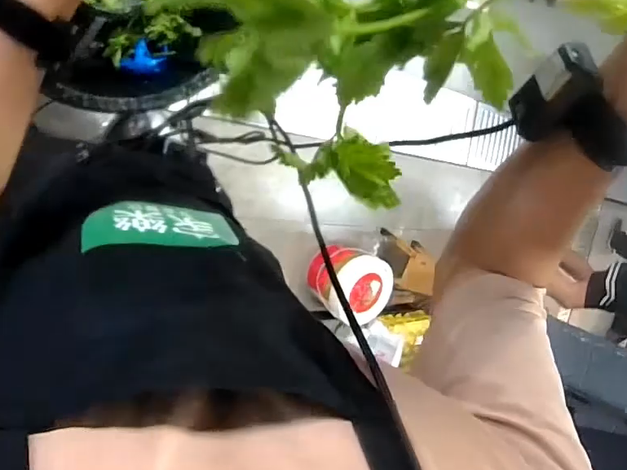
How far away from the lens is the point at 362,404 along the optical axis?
0.856 ft

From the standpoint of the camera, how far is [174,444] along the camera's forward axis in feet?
0.669

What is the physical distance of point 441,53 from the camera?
26.1cm

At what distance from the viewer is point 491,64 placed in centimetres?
25.0

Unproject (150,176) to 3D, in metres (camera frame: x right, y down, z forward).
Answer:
(-0.161, -0.056, 0.477)

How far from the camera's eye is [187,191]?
19.35 inches

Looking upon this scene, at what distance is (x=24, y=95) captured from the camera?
262 mm

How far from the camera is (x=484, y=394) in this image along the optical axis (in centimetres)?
28.4

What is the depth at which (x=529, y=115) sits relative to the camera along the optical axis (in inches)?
11.95

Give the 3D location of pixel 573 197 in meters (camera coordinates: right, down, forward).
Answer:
(0.189, -0.019, 0.327)

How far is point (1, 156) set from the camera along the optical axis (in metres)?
0.250
